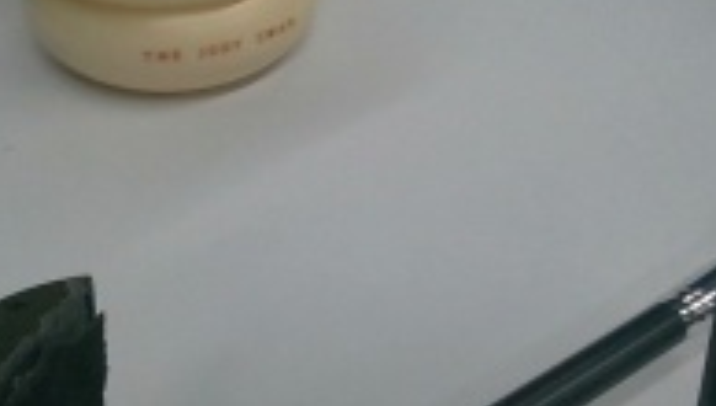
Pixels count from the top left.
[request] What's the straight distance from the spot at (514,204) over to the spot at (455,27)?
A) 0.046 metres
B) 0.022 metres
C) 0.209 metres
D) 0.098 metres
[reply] D
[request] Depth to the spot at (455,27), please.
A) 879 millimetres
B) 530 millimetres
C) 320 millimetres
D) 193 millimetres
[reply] C
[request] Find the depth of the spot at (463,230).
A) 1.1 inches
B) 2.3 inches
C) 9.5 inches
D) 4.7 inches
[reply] C
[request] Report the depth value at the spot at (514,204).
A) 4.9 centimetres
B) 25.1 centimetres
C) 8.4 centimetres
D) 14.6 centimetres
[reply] B
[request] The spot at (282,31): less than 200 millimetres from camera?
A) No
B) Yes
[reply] A
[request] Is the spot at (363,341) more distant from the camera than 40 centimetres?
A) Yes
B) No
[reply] B
